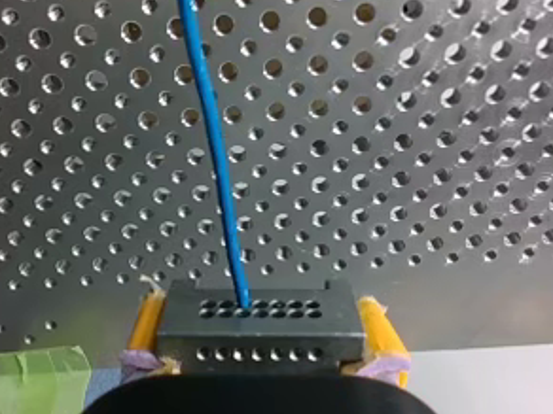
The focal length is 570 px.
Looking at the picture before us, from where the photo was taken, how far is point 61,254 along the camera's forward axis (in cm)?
30.0

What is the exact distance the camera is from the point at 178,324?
0.362 ft

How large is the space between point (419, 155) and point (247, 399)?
0.737 feet

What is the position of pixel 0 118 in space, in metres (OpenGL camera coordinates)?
(-0.128, 0.041, -0.263)

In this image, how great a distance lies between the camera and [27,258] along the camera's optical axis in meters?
0.301

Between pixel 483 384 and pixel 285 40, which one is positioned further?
pixel 483 384

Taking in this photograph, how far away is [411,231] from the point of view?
303 millimetres

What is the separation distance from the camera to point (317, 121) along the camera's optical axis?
0.883ft

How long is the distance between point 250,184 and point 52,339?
155 mm

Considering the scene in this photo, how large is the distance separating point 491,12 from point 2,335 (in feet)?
1.003

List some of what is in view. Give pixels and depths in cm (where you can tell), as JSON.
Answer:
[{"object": "blue cable", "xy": [213, 137]}, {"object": "dark connector", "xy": [254, 331], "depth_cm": 10.9}, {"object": "perforated table", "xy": [466, 129], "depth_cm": 27.3}]

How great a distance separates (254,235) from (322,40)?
0.341 feet

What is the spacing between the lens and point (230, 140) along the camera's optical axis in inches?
10.74

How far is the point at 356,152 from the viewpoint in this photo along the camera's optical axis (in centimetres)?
27.8

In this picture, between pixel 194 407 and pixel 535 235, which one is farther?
pixel 535 235

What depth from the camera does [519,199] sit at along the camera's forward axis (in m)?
0.297

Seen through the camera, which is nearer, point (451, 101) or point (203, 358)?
point (203, 358)

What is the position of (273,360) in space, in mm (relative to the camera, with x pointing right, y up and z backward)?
(-1, -30, -111)
